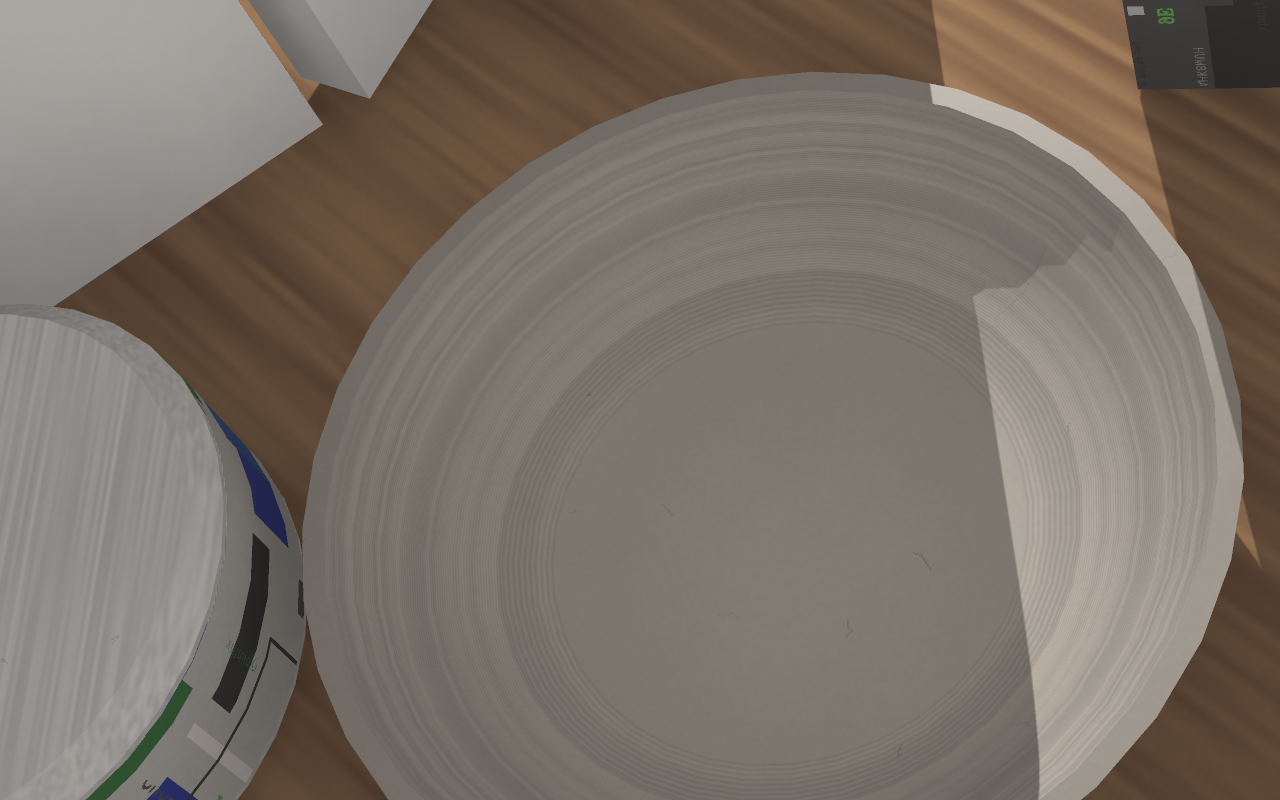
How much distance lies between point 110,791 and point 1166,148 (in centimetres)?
16.6

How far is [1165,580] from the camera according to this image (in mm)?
277

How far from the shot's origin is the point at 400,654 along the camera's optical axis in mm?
303

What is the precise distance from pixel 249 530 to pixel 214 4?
83 millimetres

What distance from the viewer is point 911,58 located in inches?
13.59

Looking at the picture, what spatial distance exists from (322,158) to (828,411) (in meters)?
0.100

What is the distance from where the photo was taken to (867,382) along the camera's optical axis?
0.316 meters

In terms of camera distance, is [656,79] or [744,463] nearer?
[744,463]

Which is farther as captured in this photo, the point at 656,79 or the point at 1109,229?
the point at 656,79

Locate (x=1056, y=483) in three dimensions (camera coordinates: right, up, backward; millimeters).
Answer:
(53, -11, -300)

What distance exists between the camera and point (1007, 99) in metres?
0.337

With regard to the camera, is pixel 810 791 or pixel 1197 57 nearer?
pixel 810 791

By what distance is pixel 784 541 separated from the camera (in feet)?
1.012

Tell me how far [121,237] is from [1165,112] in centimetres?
16.0

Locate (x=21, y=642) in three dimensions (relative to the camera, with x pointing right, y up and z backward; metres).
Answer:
(-0.079, -0.031, -0.297)

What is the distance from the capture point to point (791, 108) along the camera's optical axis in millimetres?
320

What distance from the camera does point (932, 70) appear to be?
13.51 inches

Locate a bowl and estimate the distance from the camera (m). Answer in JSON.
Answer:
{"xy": [778, 465], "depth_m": 0.314}
